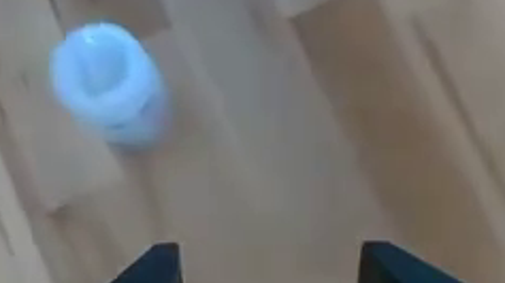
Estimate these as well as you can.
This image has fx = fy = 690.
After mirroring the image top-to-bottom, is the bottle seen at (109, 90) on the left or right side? Left
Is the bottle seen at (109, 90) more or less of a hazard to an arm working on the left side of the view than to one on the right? More
